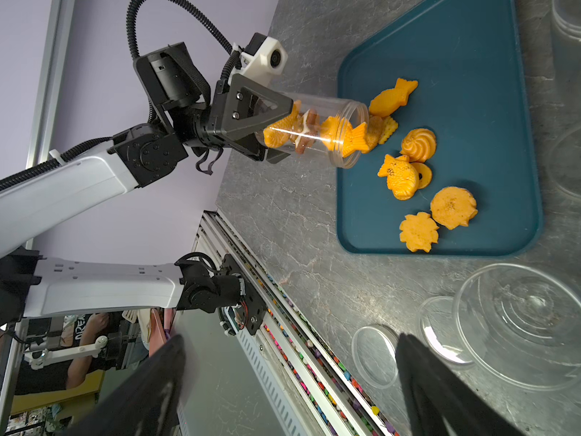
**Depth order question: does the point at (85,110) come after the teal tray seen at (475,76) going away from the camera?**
Yes.

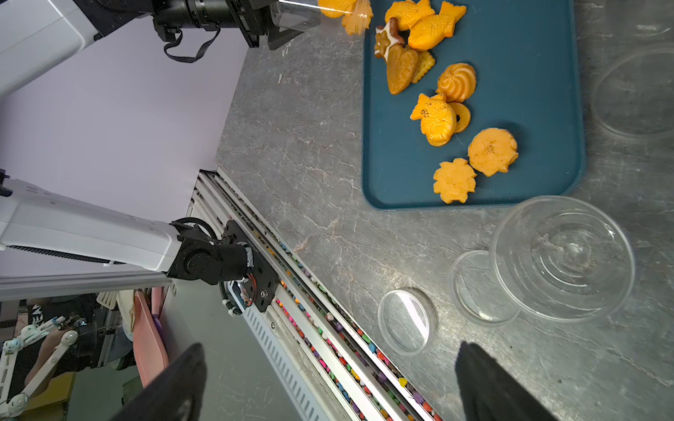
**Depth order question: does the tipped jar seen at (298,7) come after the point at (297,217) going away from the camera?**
No.

